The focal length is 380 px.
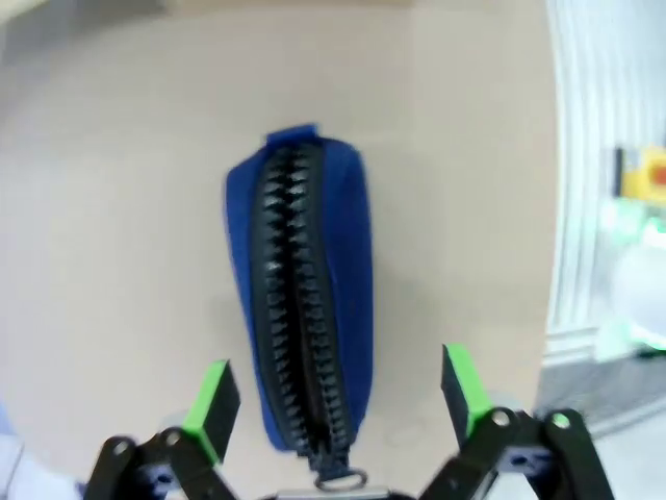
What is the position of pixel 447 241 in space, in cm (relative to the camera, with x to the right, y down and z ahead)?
(8.7, -1.1, 27.9)

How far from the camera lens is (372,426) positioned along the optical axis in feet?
1.01

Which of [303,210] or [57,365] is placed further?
[57,365]

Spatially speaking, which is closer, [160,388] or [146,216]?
[146,216]

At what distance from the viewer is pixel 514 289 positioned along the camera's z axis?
0.29 m

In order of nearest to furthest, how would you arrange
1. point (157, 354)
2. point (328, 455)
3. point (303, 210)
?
1. point (303, 210)
2. point (328, 455)
3. point (157, 354)

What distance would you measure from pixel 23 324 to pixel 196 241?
0.729 ft

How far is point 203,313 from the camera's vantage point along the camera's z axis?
0.932 ft

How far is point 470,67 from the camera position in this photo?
0.833ft

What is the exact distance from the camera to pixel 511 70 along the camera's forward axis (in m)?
0.25

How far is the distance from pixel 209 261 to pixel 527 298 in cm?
26.1

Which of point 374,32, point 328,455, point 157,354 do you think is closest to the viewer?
point 328,455

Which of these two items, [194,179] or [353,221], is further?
[194,179]

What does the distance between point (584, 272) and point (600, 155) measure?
0.519 ft

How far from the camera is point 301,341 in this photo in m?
0.20

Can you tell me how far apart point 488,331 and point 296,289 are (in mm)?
189

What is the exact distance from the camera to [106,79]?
24.4 centimetres

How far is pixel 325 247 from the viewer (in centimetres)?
18.8

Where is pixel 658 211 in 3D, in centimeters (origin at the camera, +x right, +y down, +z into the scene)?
(47.2, -6.4, 40.1)

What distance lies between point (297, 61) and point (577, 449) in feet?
0.91

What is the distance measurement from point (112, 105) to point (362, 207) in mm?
215

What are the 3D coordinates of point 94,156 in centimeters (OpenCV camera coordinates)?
(-19.5, -8.0, 25.6)

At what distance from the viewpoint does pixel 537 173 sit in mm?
271
